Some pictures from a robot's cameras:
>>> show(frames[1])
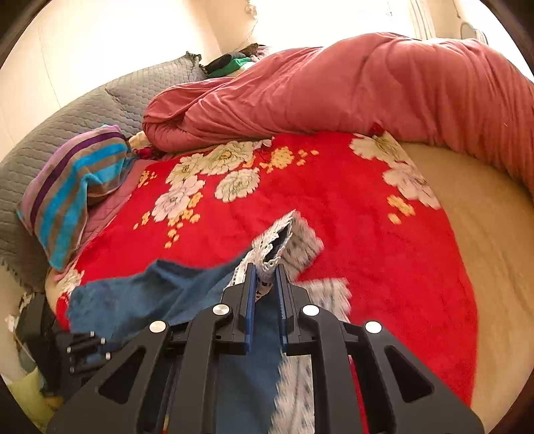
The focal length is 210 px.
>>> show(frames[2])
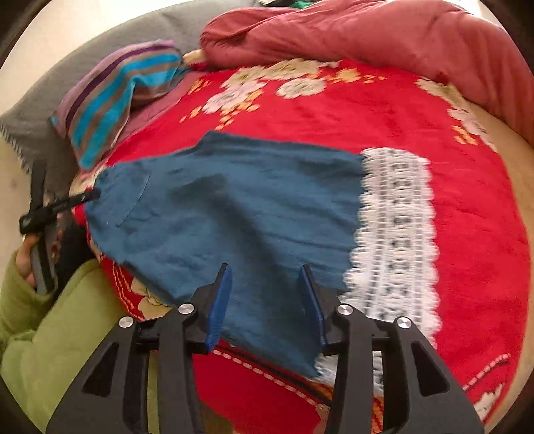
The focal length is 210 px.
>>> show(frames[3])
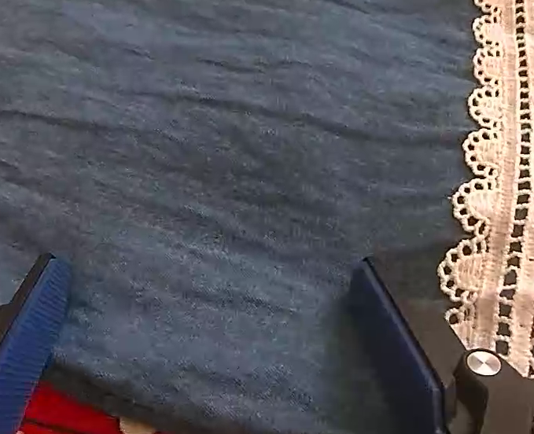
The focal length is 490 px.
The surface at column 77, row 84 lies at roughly 140 millimetres from the camera.
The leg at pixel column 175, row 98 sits 139 millimetres from the camera.
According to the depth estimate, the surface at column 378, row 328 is 99 millimetres from the camera.
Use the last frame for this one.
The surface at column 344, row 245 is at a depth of 120 millimetres.
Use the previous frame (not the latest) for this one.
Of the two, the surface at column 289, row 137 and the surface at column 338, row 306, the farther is the surface at column 289, row 137.
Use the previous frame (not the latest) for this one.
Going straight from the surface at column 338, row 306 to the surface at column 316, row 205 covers 114 millimetres.
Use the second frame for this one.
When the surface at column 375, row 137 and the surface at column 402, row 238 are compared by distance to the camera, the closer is the surface at column 402, row 238.
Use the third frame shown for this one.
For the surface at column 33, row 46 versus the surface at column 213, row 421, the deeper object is the surface at column 33, row 46.
